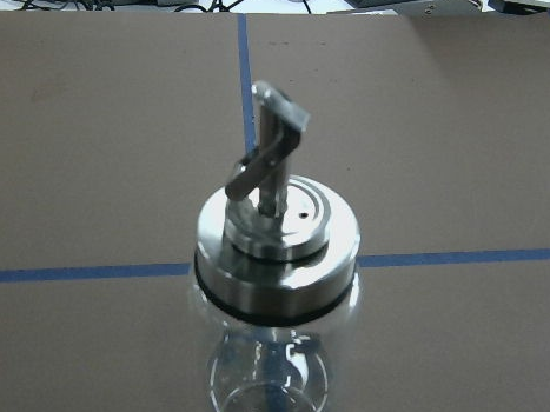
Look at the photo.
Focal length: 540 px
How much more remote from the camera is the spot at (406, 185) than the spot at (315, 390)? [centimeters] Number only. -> 25
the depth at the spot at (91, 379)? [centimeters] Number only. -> 31
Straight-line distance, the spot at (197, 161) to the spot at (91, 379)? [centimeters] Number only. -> 20
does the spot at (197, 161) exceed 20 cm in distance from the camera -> yes
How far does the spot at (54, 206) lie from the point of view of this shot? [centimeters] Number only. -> 40
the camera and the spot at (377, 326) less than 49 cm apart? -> yes
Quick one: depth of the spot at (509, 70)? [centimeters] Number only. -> 60
